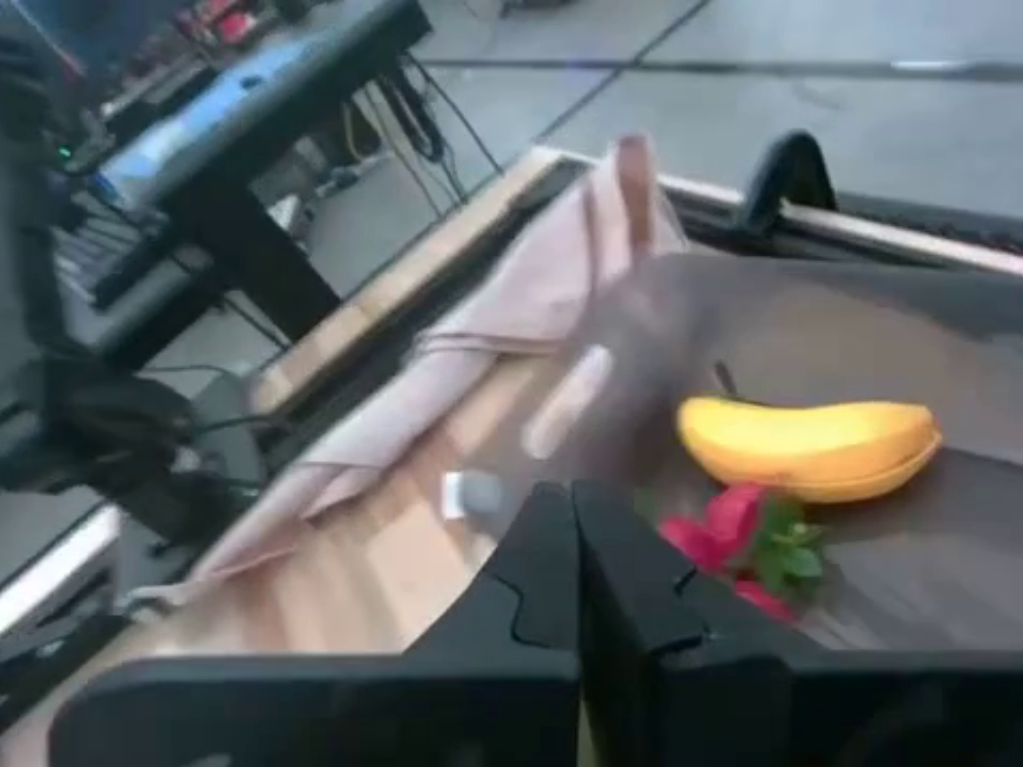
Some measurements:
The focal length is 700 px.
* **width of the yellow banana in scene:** 0.034 metres
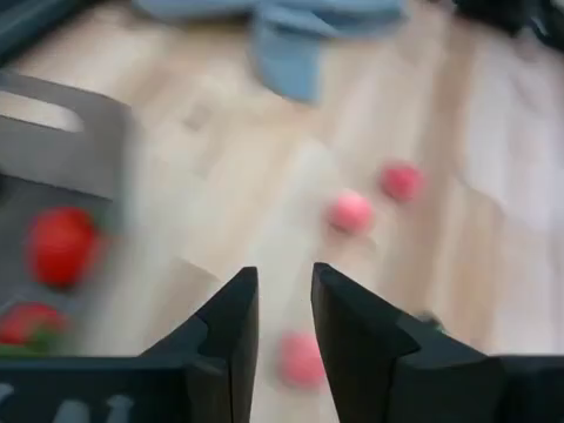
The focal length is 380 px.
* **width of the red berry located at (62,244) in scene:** 0.035 metres
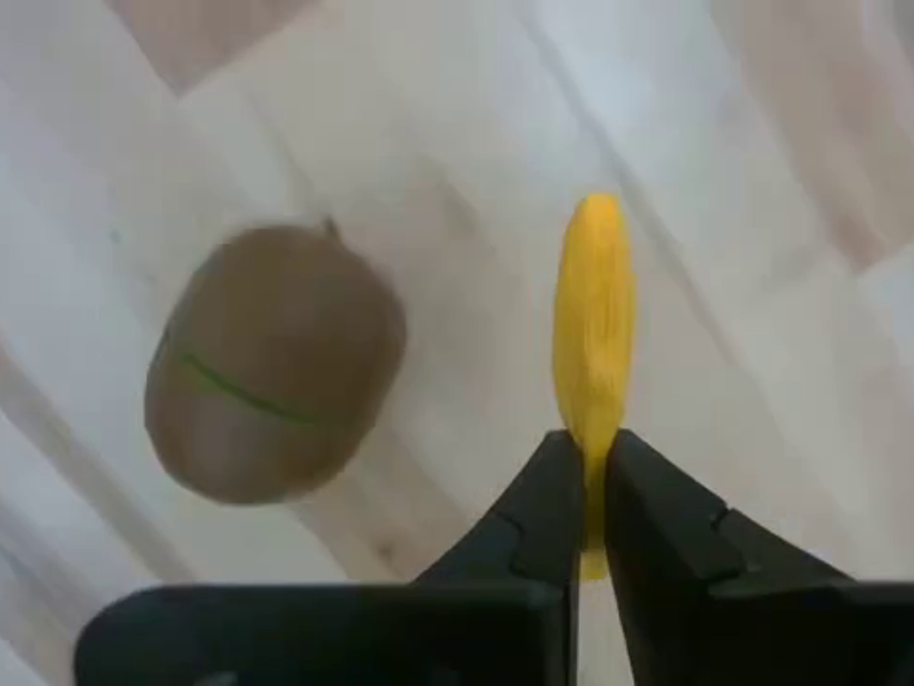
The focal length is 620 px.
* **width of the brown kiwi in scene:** 0.047 metres
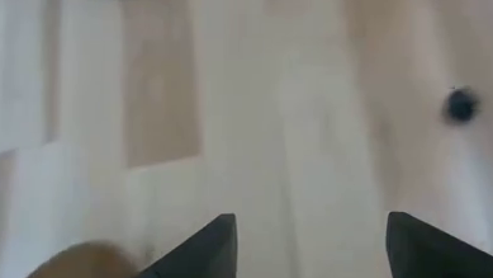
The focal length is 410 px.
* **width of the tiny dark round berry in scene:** 0.015 metres
